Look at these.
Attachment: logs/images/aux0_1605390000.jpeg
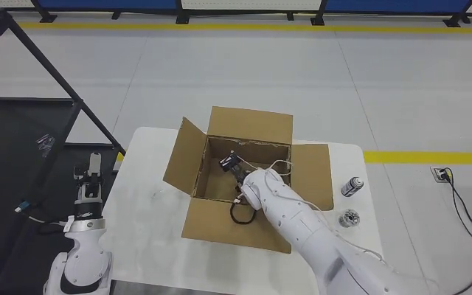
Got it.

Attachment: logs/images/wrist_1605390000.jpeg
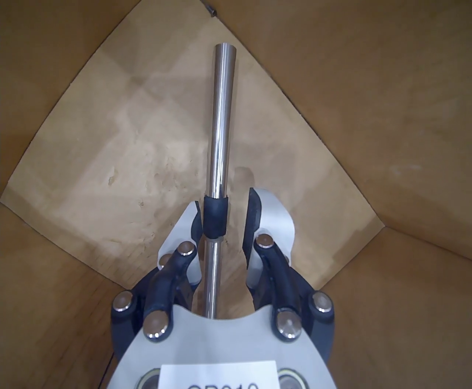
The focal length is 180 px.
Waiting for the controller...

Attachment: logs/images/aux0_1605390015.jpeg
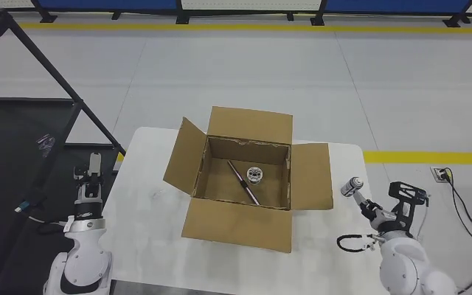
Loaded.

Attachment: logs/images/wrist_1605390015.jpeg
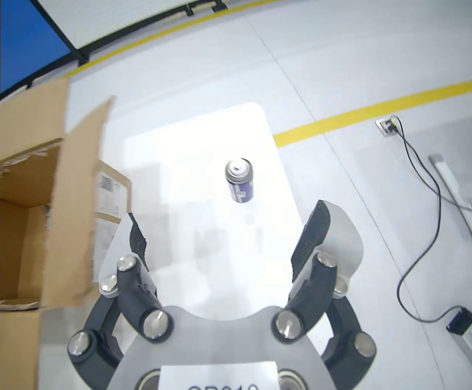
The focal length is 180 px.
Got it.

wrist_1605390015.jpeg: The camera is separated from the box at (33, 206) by 416 mm.
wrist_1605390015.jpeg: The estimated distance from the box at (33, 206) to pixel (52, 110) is 314 mm.
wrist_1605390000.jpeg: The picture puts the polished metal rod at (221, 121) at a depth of 131 mm.
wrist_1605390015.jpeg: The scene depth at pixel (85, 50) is 1603 mm.
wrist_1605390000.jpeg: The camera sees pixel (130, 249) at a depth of 157 mm.
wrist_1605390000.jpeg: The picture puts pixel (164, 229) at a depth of 157 mm.
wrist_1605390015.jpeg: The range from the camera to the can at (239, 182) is 269 mm.
